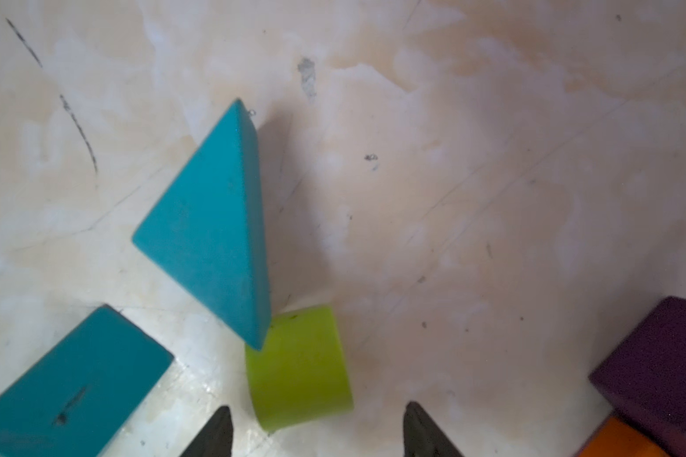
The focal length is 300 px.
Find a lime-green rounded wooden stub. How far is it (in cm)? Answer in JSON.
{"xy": [300, 365], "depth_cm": 8.9}
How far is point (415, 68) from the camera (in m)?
0.098
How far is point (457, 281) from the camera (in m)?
0.107
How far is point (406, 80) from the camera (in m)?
0.098
